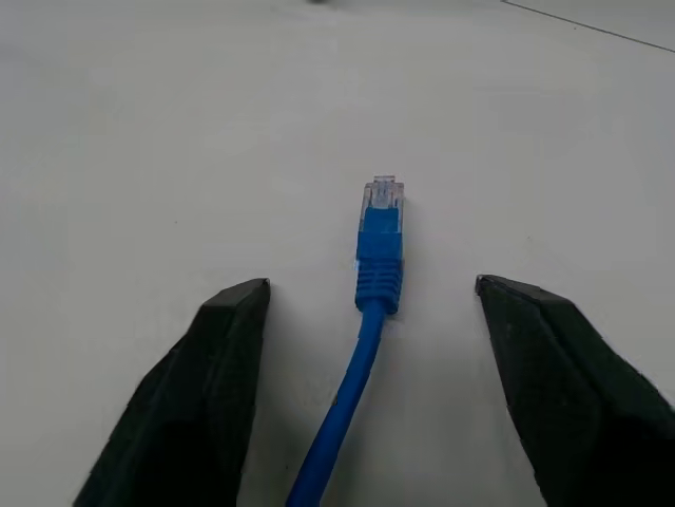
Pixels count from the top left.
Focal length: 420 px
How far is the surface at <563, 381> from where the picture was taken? Approximately 6.4 cm.
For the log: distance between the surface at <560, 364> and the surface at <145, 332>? Approximately 8.8 cm.
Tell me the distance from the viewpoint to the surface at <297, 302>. Approximately 10.5 cm.
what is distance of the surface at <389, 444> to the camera Approximately 8.6 cm.
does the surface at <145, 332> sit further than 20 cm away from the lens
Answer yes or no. No.
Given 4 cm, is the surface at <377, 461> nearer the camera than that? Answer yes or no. No.
